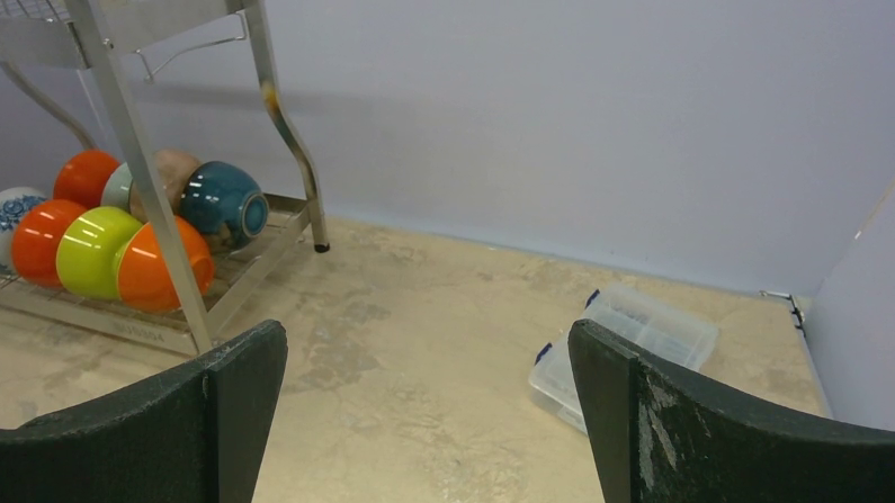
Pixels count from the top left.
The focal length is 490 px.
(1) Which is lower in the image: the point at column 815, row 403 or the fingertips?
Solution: The point at column 815, row 403.
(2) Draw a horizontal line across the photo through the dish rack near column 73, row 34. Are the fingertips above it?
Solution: No.
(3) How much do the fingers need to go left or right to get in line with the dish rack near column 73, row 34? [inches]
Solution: Left 9.3 inches.
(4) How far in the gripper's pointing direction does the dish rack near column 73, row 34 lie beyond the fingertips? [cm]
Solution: 24.4 centimeters.
